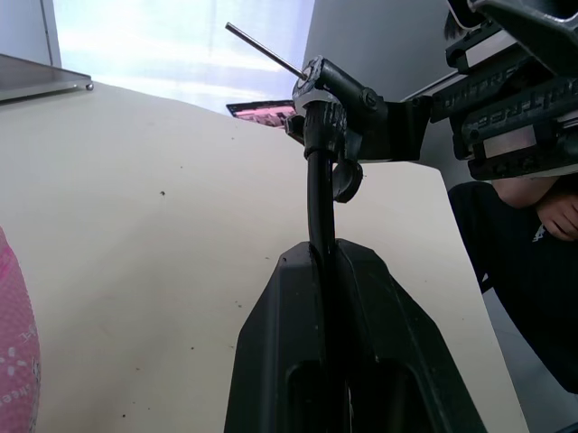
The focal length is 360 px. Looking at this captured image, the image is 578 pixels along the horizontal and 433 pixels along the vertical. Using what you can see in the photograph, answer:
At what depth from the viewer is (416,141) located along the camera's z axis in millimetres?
144

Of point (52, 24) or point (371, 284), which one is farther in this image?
point (52, 24)

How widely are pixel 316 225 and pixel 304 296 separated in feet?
0.093

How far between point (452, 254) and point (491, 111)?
0.746 ft

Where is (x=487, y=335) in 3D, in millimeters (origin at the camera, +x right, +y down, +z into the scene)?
(134, 81, 241)

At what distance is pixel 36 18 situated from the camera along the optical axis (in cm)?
66.7

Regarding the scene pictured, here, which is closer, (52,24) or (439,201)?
(439,201)

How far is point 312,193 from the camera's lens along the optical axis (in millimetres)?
97

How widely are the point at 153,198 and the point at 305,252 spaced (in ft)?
0.842

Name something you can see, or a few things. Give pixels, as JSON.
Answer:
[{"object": "needle", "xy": [264, 50]}]

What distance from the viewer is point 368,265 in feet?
0.246

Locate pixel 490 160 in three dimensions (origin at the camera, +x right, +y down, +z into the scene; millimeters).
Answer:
(73, -21, 129)

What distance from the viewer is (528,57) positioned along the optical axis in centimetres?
11.4

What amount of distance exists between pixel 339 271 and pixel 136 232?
220mm

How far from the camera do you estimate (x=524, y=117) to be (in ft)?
0.377

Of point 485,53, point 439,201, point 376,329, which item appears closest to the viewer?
point 376,329

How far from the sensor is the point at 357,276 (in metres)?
0.071

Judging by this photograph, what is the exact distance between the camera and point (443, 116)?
0.142 metres
